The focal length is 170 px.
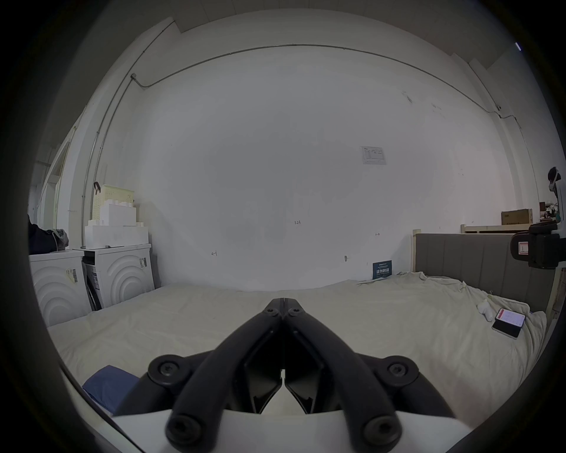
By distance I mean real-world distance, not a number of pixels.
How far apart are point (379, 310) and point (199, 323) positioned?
2.653ft

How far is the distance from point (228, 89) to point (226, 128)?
519mm

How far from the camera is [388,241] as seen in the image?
1.15 metres

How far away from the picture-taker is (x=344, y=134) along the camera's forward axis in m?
1.18

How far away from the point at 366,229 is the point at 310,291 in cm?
61.7

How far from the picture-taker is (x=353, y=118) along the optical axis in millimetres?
1177

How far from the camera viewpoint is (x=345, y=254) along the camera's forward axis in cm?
116.2

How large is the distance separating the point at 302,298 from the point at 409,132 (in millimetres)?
1756

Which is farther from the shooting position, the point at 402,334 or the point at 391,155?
the point at 391,155

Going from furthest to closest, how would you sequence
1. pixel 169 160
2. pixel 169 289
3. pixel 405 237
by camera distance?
pixel 169 160 → pixel 405 237 → pixel 169 289

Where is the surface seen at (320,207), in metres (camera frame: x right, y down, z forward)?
(0.266, -0.140, 1.180)

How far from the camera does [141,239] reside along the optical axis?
1.07 meters

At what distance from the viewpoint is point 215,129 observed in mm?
1230

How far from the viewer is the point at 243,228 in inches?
47.36

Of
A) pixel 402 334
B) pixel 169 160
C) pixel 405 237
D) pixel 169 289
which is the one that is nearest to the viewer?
pixel 402 334

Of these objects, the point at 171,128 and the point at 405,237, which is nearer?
the point at 405,237

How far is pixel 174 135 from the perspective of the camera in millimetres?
1254

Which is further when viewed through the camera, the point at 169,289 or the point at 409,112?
the point at 409,112

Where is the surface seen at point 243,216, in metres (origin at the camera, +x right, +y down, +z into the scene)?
(-0.293, -0.083, 1.205)

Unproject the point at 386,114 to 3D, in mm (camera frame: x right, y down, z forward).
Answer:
(986, -1079, 1163)

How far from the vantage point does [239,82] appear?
1.23 metres

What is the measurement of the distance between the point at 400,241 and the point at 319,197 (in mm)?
766

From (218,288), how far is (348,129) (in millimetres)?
1634
